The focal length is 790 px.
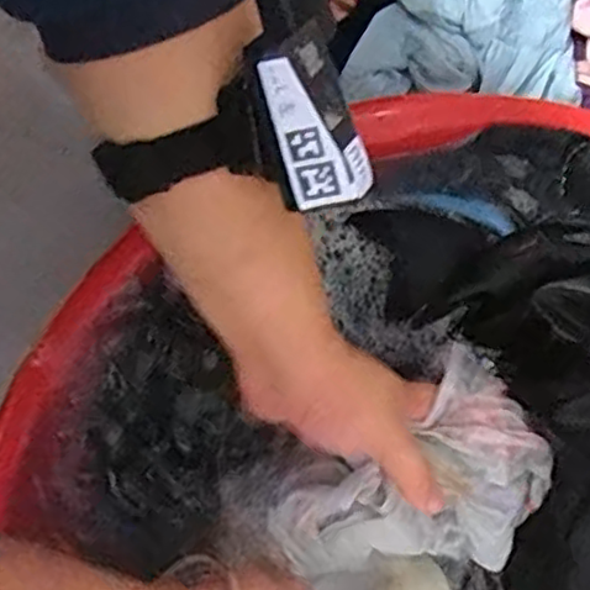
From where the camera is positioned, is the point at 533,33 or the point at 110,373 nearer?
the point at 110,373

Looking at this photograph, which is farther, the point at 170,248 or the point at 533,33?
the point at 533,33

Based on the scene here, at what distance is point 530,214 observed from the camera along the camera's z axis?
472mm

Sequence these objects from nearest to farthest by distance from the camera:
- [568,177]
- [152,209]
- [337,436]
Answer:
[152,209]
[337,436]
[568,177]

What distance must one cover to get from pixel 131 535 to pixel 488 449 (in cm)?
21.5

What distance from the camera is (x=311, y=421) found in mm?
373

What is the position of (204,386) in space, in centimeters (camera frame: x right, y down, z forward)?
(-5.3, 5.4, 47.6)

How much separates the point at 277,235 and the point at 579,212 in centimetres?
21.5

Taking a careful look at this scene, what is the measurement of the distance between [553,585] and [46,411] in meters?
0.296

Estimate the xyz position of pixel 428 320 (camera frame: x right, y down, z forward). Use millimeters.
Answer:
(80, 15, 467)

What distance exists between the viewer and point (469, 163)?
0.484 m

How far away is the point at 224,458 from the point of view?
1.577 ft

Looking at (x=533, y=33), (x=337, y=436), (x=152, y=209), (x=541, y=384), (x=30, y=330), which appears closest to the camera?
(x=152, y=209)

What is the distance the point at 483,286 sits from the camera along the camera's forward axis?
45.0 cm

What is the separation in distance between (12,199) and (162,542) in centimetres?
37.9

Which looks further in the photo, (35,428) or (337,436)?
(35,428)

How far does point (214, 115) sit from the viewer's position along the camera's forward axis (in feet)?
0.985

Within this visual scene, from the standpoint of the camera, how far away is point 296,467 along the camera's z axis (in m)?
0.468

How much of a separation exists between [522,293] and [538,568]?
14.6cm

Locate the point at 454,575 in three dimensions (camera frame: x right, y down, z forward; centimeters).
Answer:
(9.1, 15.9, 45.7)

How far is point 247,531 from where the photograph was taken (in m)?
0.471

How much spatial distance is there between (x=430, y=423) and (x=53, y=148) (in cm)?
46.6

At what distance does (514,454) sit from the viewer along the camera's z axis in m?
0.417
